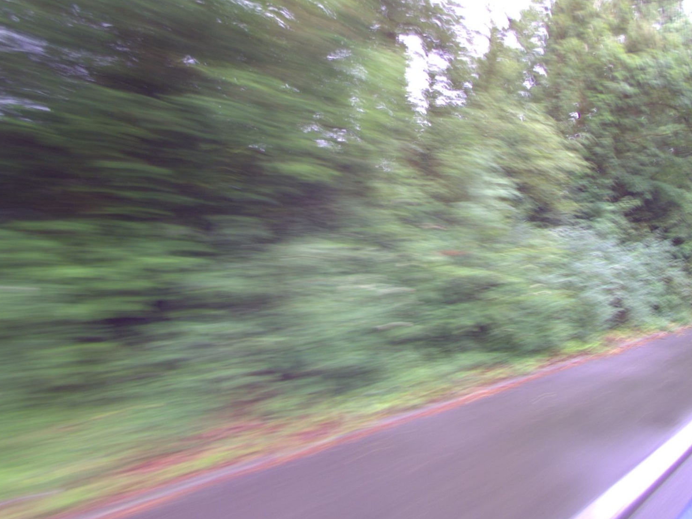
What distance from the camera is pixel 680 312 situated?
35.3 ft

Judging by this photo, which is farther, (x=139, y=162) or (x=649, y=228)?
(x=649, y=228)

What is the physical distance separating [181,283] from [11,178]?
190cm

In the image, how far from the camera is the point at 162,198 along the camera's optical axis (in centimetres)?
420

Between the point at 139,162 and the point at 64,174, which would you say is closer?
the point at 139,162

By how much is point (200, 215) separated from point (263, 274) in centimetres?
118

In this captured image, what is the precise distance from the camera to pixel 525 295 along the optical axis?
6562 millimetres

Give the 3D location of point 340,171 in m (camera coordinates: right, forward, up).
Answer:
(-0.08, 6.65, 1.21)

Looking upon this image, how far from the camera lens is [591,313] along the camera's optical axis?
825 centimetres

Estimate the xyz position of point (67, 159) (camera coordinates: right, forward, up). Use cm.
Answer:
(-218, 362, 75)

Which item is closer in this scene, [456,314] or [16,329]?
[16,329]

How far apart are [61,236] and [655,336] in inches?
378

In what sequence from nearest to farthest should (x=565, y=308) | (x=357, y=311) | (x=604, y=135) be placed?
1. (x=357, y=311)
2. (x=565, y=308)
3. (x=604, y=135)

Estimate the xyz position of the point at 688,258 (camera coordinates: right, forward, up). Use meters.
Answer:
(8.26, 11.32, 0.03)

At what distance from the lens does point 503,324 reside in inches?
256

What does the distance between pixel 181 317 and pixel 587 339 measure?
659cm

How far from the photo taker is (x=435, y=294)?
564 centimetres

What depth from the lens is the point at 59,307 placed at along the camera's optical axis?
10.9 ft

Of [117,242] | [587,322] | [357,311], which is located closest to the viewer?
[117,242]

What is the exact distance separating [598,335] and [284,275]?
20.6 ft

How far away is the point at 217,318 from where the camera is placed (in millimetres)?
4468

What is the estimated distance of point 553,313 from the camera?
23.3ft

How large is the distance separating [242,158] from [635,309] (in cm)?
788
